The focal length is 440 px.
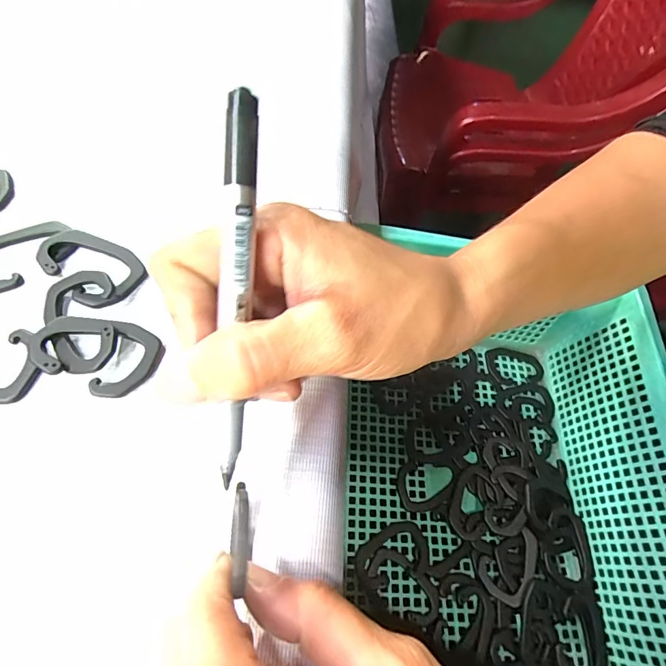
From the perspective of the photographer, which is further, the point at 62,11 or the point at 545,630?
the point at 62,11

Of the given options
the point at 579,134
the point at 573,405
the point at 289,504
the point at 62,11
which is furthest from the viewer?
the point at 62,11

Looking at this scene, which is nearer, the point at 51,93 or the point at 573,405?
the point at 573,405

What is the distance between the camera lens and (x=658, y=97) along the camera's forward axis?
0.575 meters

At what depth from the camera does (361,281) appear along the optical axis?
0.133m

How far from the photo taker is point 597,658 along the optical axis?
29.1 centimetres

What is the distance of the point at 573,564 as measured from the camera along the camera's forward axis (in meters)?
0.319

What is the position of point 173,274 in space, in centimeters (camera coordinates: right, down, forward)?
(-4.9, -1.8, 13.3)

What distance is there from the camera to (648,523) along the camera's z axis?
277 mm

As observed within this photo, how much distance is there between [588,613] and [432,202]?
0.632m

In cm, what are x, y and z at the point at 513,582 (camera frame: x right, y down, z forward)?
(12.4, 17.1, 29.9)

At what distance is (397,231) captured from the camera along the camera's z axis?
0.304 metres

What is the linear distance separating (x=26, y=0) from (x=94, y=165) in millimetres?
453

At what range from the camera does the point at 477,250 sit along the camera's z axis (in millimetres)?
174

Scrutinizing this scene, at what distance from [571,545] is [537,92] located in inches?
36.58

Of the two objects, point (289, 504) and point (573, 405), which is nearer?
point (289, 504)

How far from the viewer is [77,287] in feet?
0.686

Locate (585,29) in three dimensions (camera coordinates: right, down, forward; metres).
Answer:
(0.485, -0.581, 0.834)

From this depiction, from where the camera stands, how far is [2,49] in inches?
40.05

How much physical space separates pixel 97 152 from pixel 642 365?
154.3cm

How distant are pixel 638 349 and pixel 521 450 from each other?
112 millimetres

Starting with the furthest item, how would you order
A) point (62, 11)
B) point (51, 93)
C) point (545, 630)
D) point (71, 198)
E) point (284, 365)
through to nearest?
point (71, 198)
point (51, 93)
point (62, 11)
point (545, 630)
point (284, 365)

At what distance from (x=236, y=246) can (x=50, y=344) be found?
4.96 inches
